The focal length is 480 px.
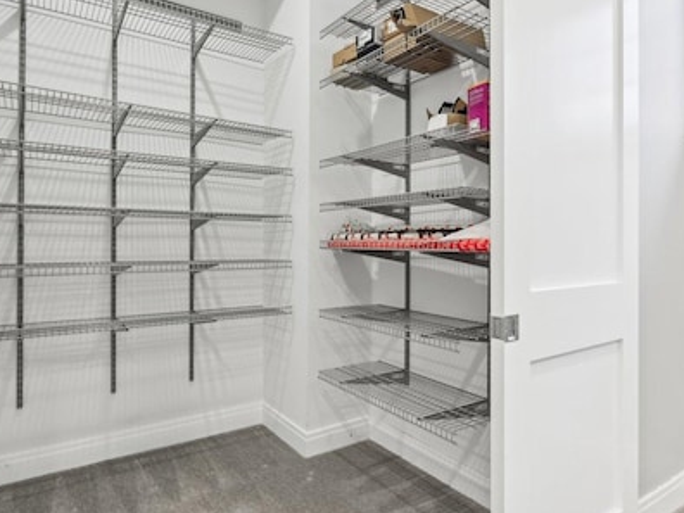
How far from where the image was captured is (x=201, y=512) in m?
1.91

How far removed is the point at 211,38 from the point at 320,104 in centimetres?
70

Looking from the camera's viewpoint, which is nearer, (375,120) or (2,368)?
(2,368)

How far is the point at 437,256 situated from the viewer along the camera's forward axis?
7.09 ft

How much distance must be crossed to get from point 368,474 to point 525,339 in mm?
1294

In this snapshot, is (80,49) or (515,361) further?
(80,49)

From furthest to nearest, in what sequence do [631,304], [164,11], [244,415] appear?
[244,415]
[164,11]
[631,304]

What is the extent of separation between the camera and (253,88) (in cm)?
266

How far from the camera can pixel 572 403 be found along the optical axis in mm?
1403

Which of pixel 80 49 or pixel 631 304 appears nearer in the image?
pixel 631 304

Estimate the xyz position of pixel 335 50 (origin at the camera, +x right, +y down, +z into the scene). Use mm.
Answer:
(-34, -1087, 2455)

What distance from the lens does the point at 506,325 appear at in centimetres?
119

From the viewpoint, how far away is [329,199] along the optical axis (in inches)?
96.0

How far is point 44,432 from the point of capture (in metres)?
2.18

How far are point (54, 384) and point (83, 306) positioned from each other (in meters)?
0.37

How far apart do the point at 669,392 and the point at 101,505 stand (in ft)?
7.42

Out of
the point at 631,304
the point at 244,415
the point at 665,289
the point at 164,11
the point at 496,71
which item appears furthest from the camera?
the point at 244,415

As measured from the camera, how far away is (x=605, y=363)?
151 cm

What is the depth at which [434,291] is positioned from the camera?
2.21 metres

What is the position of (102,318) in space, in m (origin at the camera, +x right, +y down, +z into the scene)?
(-1.13, 0.29, 2.26)

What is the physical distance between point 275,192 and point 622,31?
173cm

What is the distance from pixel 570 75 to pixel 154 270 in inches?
78.2

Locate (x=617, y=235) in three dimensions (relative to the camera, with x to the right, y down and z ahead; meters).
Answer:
(0.87, -0.07, 1.53)
